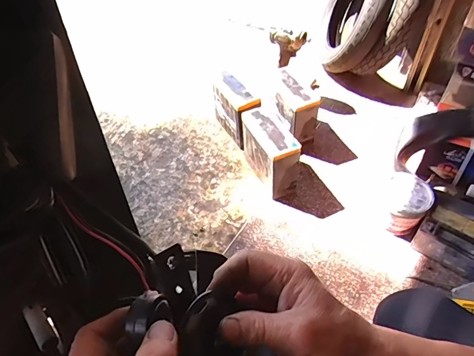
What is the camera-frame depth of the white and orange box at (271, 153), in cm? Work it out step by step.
Edge pixels: (244, 111), (295, 184)
Actual span parallel to the image plane: about 23.6 cm
Apparent span = sqrt((295 - 244)^2 + (184 - 111)^2) = 89 px
Focal length: about 380 px
Distance from the camera = focal length * actual span / apparent span = 380 * 23.6 / 89 = 100.8 cm
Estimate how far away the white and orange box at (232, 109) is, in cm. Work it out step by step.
Edge pixels: (237, 77), (238, 146)
Actual span parallel to the image plane: about 20.4 cm
Apparent span = sqrt((238 - 237)^2 + (146 - 77)^2) = 69 px
Distance from the camera = focal length * actual span / apparent span = 380 * 20.4 / 69 = 112.3 cm
